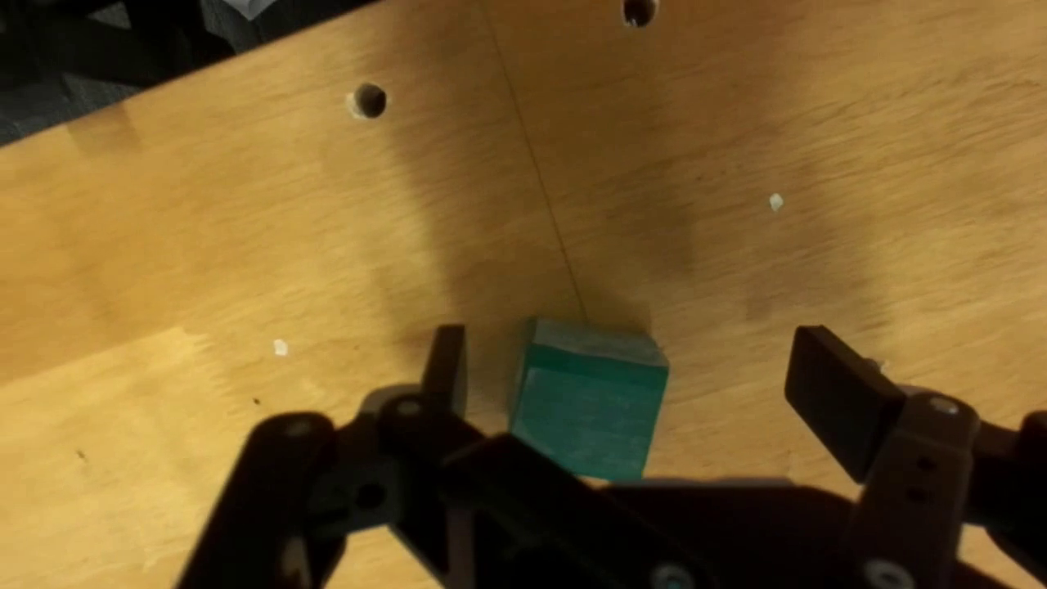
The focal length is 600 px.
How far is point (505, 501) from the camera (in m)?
0.083
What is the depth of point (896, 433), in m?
0.100
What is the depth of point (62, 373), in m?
0.197
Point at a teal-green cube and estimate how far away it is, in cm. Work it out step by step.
Position in the image: (594, 370)
Opposite edges: (517, 382), (657, 415)
Size in pixels = √((657 - 517)² + (415 - 382)²) = 144 px
True size ≈ 4.0 cm
Depth = focal length × true size / size in pixels = 600 × 4.0 / 144 = 16.7 cm
